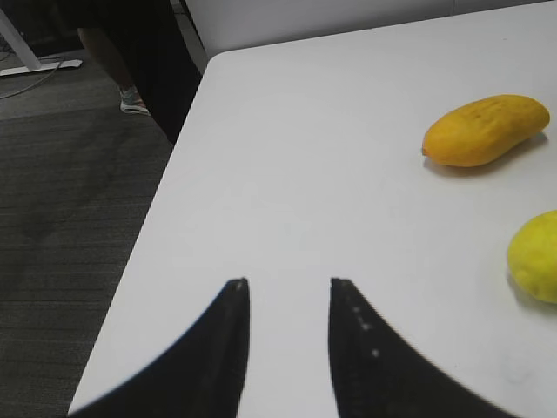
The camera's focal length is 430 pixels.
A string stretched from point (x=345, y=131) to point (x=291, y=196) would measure 4 inches.
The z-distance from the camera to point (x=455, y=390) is 3 inches.
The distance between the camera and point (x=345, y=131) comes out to 18 inches.
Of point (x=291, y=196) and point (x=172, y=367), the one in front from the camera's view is point (x=172, y=367).
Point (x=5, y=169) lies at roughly 72 inches from the camera.
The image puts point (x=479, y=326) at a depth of 12 inches.
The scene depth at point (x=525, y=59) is 19 inches.
